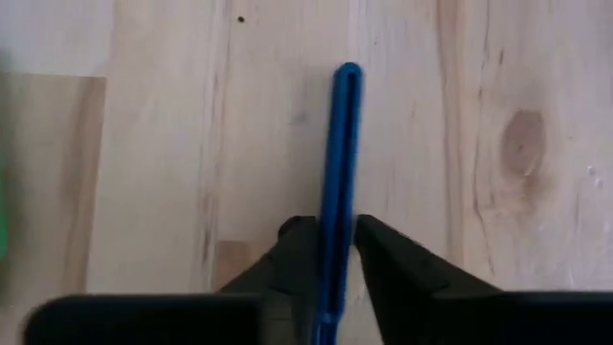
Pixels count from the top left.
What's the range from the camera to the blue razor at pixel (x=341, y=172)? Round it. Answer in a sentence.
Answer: It's about 9 cm away.
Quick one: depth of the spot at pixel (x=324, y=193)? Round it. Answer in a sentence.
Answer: It's roughly 9 cm from the lens.
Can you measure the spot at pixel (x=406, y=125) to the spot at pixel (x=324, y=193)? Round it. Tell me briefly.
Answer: Estimated: 3 cm.
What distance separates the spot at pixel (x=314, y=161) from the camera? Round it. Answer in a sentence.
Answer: The depth is 9 cm.
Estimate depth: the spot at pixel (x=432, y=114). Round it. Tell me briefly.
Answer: Around 9 cm.
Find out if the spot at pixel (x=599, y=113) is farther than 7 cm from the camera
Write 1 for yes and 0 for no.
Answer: 1
